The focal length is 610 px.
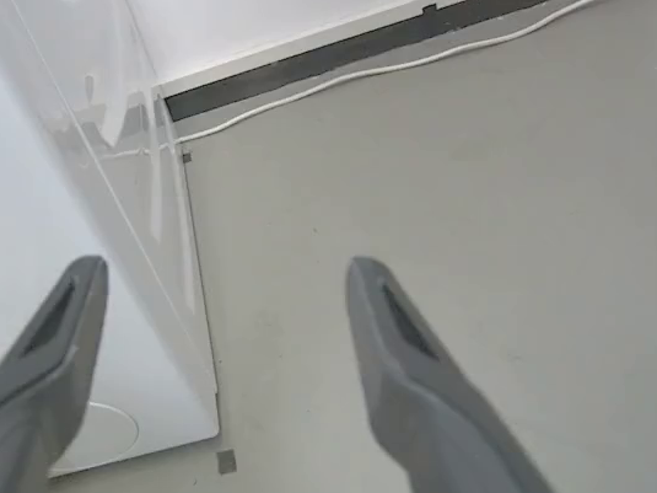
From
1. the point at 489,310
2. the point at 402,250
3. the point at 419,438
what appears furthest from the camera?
the point at 402,250

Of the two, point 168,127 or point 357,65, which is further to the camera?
point 357,65

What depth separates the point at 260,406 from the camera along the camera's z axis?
555mm

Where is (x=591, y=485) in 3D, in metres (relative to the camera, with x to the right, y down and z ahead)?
(0.189, 0.174, 0.480)

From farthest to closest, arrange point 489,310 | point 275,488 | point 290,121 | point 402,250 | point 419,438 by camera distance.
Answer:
point 290,121, point 402,250, point 489,310, point 275,488, point 419,438

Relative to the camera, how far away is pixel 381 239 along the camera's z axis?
671 mm

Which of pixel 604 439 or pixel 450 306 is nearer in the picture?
pixel 604 439

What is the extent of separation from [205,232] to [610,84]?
1.693ft

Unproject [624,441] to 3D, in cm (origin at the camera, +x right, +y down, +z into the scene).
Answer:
(22.0, 14.8, 50.1)

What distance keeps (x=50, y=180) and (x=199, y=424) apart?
0.895ft

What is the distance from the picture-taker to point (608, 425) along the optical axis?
51.0cm

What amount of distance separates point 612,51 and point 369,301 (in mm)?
840

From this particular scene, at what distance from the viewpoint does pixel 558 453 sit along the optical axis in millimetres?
500

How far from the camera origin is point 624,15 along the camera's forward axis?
2.853ft

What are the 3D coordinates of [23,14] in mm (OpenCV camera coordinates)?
(-155, -120, 281)

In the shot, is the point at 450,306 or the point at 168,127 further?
the point at 168,127

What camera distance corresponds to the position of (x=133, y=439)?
1.558 feet

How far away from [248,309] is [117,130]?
263 millimetres

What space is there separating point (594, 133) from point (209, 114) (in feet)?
1.644

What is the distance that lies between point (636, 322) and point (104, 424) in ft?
1.497

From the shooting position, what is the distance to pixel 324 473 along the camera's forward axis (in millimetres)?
506

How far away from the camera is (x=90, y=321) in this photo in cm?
9.1

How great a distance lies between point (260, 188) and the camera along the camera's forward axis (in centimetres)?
75.9
